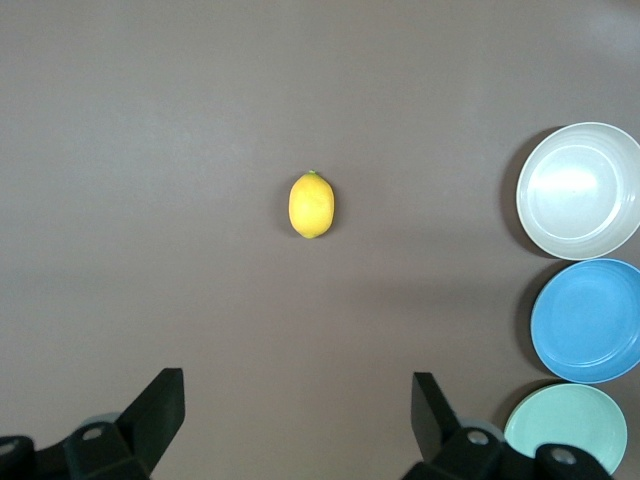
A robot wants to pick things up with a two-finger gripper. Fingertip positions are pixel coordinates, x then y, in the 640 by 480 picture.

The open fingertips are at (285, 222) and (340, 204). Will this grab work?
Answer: Yes

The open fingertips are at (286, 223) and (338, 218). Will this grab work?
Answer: Yes

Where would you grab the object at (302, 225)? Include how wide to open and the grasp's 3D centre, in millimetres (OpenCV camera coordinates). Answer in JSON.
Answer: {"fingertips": [[283, 205], [339, 205]], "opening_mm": 78, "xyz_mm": [-16, -54, 540]}

